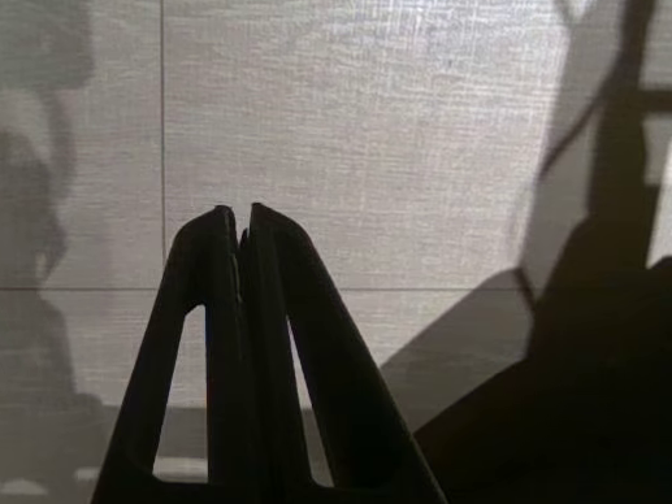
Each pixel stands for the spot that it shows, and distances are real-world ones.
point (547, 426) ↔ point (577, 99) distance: 19.4 cm
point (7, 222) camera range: 42.6 cm
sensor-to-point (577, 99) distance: 45.2 cm
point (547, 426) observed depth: 53.0 cm
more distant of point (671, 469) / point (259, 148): point (671, 469)
